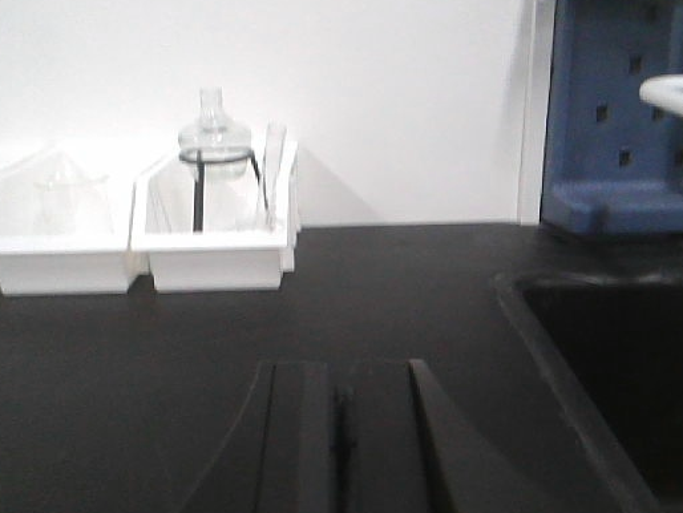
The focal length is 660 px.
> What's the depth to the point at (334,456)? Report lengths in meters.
0.089 m or so.
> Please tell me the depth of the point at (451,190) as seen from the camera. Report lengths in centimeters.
Somewhere near 87.3 cm.
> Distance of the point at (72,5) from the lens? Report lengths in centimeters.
The camera is 78.9 cm from the point at (72,5).
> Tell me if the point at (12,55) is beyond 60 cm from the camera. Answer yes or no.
Yes.
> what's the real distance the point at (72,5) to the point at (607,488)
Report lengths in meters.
I'd say 0.760 m.
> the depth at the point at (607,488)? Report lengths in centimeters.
I'd estimate 39.9 cm.
